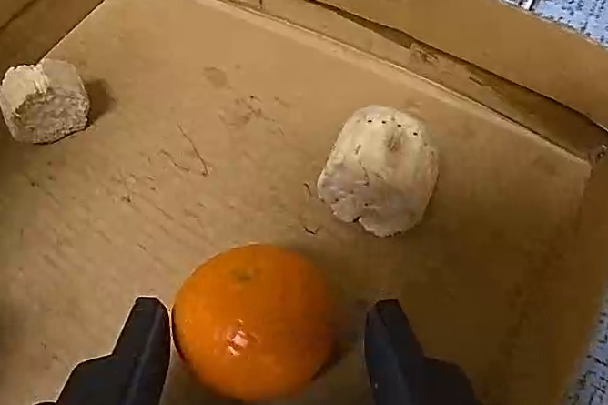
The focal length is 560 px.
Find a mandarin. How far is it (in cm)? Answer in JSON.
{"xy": [254, 329], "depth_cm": 10.7}
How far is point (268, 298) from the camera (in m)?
0.11
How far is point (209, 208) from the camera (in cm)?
15.7
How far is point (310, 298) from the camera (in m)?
0.11
